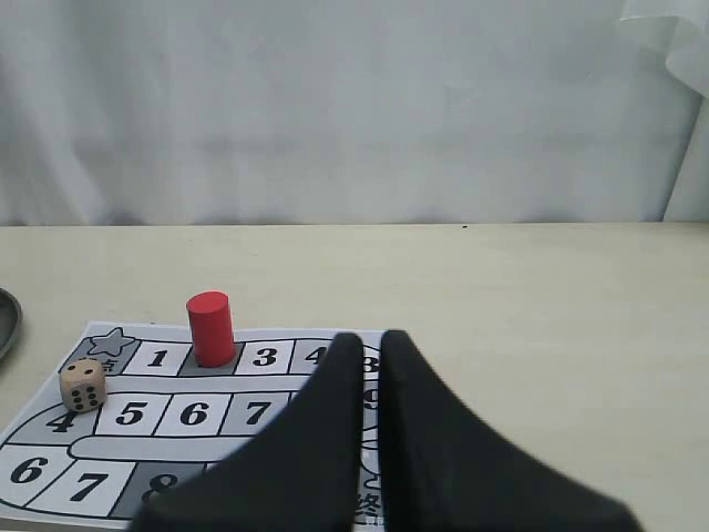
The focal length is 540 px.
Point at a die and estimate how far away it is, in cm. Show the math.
Position in the image: (82, 379)
Edges: (76, 360), (89, 410)
Size in the image = √((89 - 76)² + (410 - 360)²) = 52 px
Physical size ≈ 4.0 cm
Distance = focal length · physical size / size in the image = 540 · 4.0 / 52 = 41.5 cm
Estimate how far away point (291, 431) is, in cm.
7.5
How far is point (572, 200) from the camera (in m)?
0.716
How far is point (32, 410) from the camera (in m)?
0.420
